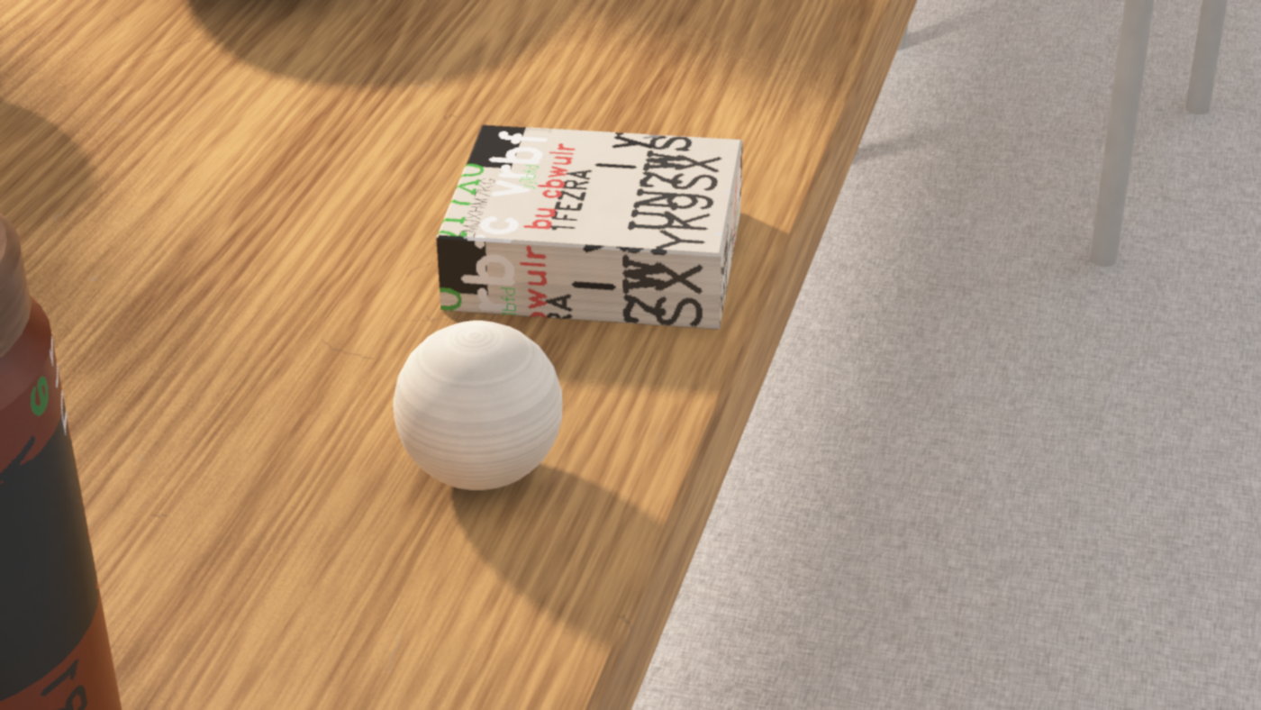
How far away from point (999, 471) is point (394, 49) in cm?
126.8

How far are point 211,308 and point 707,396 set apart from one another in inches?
5.89

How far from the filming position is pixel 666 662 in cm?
173.0

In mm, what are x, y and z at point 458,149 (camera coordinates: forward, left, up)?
(699, 56, 67)

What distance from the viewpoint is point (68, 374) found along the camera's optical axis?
59.3 cm

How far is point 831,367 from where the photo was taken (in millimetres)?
2079

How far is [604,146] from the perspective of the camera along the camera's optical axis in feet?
2.123

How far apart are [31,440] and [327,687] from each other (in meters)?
0.142

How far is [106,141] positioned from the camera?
27.76 inches

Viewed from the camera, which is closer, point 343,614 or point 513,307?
point 343,614

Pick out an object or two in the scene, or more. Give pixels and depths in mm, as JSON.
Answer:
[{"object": "box", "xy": [593, 227], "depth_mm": 607}]

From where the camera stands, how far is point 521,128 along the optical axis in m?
0.657

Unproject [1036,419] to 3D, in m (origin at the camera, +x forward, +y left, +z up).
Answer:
(2.006, -0.380, -0.060)

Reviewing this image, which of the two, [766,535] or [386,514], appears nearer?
[386,514]

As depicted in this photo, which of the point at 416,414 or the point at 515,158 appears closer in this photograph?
the point at 416,414

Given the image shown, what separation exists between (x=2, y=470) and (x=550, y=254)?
0.261m

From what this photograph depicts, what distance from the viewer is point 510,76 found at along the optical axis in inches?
29.25

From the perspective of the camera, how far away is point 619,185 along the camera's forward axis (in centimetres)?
62.7
